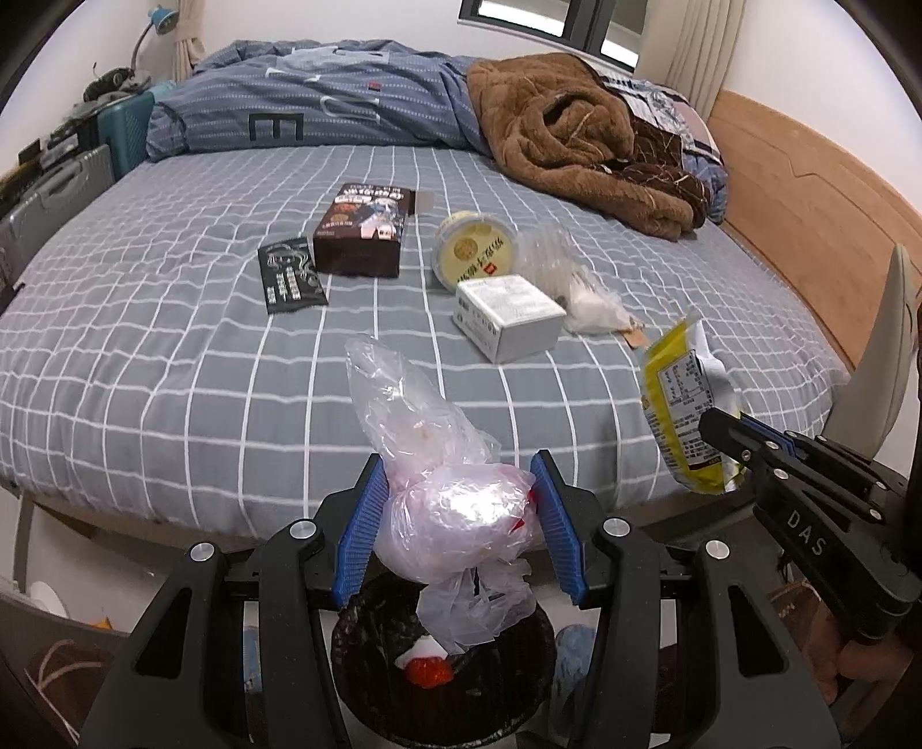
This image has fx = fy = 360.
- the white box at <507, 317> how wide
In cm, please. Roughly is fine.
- It's about 9 cm across.
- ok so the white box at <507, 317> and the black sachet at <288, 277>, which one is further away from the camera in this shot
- The black sachet is the more distant one.
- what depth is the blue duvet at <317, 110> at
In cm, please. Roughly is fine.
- Its depth is about 64 cm.
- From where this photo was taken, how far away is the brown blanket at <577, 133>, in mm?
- It's roughly 657 mm from the lens.
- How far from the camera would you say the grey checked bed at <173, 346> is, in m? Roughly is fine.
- About 0.24 m.
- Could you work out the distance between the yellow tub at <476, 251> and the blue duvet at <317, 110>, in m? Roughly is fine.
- Just about 0.73 m.
